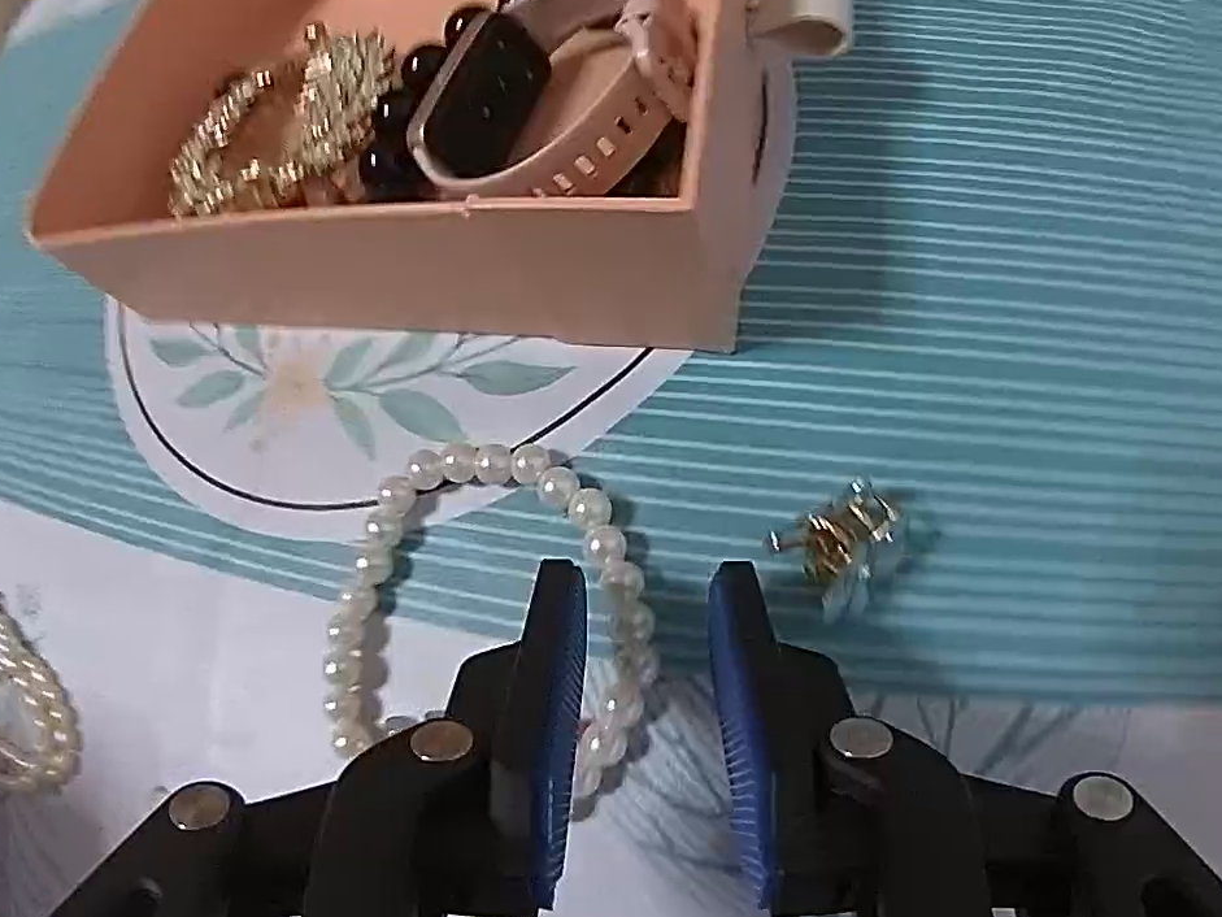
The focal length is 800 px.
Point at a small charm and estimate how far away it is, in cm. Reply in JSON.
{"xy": [852, 543], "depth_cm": 12.2}
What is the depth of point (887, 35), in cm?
17.3
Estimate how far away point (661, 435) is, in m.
0.149
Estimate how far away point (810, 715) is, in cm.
8.4
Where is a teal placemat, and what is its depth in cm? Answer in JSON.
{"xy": [1156, 261], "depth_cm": 13.9}
